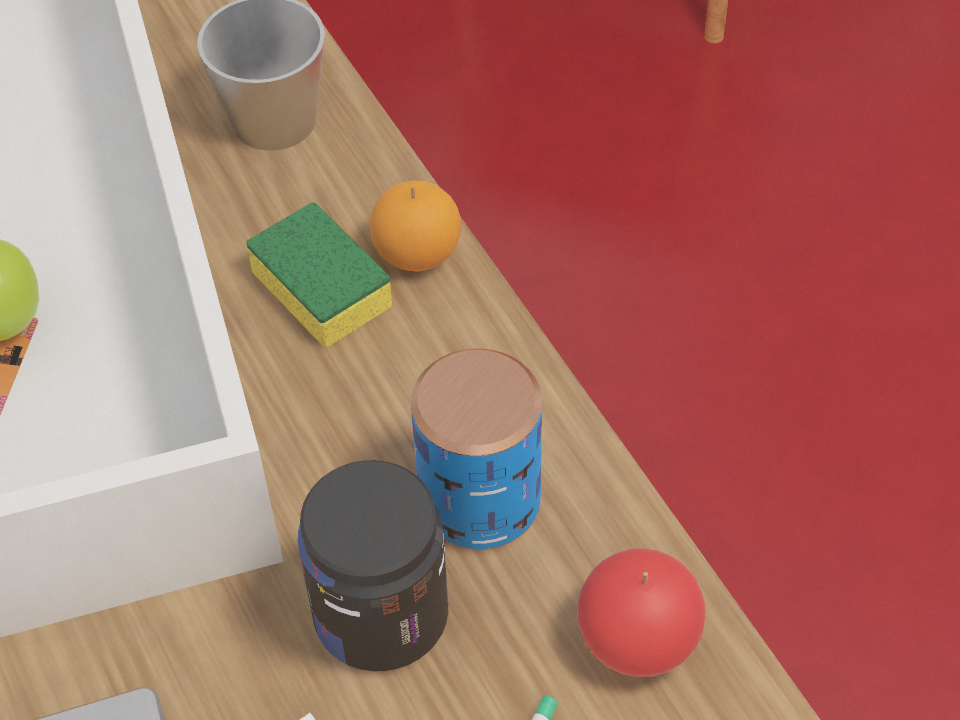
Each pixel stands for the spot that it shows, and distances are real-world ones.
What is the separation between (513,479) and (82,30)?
22.06 inches

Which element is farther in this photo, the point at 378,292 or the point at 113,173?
the point at 113,173

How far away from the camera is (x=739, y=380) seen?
7.022 ft

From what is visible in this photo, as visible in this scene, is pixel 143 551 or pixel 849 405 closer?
pixel 143 551

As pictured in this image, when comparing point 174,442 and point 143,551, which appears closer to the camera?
point 143,551

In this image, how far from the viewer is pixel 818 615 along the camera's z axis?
194.4cm

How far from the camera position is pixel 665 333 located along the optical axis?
218.6 cm

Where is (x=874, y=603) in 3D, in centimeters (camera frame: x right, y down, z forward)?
(44.4, 27.4, 195.2)

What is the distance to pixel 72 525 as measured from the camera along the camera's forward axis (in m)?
0.947

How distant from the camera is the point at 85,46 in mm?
1306

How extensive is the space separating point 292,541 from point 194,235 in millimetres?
193

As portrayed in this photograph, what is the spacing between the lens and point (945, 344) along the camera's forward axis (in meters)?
2.167

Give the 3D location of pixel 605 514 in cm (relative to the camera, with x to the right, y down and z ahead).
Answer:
(7.6, 9.4, 105.4)

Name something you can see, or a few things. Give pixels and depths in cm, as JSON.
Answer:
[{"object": "can", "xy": [479, 445], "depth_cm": 95.4}, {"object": "jar", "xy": [374, 565], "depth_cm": 90.9}]

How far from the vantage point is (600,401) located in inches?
83.69

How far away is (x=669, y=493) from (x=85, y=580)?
114.4cm

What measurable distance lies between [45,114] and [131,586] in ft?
1.367

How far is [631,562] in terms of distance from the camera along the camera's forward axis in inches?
37.83
